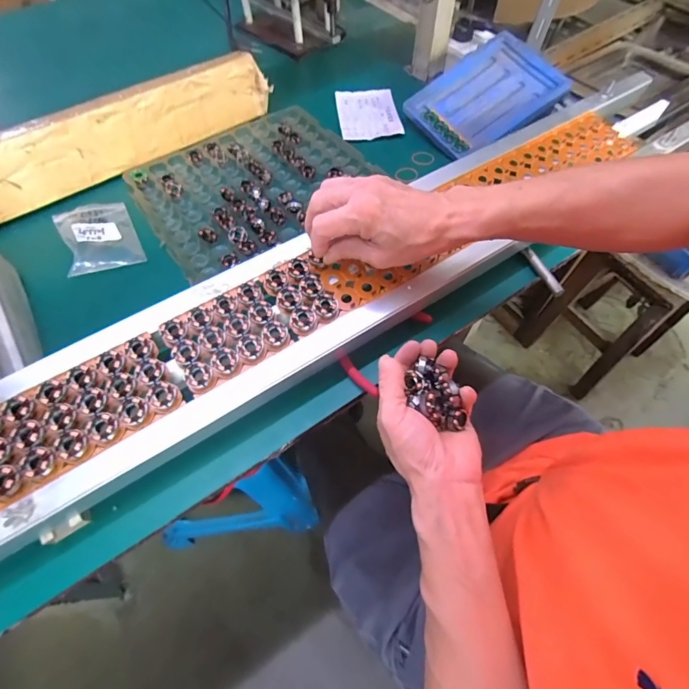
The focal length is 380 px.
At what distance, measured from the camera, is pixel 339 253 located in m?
0.380

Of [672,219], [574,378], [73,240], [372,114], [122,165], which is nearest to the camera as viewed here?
[672,219]

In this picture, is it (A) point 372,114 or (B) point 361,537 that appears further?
(A) point 372,114

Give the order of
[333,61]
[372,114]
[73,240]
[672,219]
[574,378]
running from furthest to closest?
[574,378] → [333,61] → [372,114] → [73,240] → [672,219]

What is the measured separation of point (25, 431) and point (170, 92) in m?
0.495

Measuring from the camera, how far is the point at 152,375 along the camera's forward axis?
1.098 feet

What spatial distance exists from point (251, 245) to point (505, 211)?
302 millimetres

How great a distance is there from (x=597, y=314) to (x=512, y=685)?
1.304 m

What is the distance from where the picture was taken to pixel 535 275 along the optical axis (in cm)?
47.2

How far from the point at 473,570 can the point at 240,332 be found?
0.271m

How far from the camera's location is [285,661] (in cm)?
90.2

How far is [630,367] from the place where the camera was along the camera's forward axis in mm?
1179

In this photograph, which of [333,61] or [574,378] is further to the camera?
[574,378]

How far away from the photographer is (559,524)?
0.323 meters

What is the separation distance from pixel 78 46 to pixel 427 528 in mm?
1052

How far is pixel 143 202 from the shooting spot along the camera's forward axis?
1.755 feet

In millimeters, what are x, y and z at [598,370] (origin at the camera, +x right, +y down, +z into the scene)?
(658, 67, 995)

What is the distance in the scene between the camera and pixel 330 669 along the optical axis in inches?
35.96

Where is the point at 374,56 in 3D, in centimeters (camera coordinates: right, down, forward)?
(5.8, -55.3, 73.7)

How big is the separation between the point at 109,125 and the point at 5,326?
1.040 ft

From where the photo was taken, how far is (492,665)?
10.50 inches

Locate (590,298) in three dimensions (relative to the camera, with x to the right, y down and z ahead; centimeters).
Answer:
(82.1, -15.3, 128.4)

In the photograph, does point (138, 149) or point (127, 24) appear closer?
point (138, 149)
